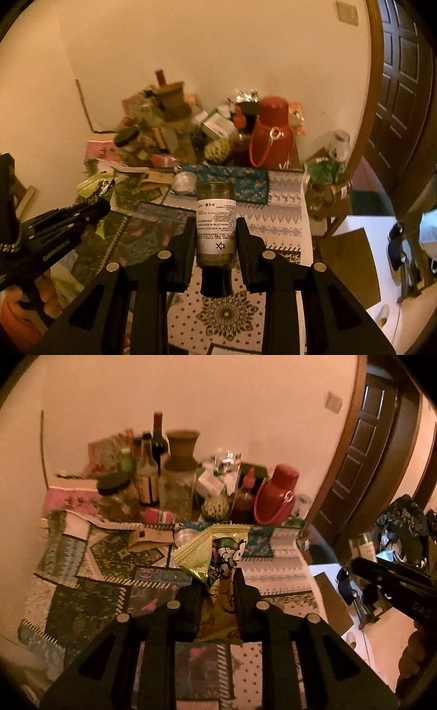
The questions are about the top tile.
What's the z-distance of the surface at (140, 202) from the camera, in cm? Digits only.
43.8
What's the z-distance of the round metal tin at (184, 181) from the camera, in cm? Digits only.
43.2
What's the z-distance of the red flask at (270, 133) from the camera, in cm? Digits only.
33.3
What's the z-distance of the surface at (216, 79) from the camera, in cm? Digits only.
57.6
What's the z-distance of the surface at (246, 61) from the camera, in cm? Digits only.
49.6
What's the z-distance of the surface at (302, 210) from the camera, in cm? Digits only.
34.0
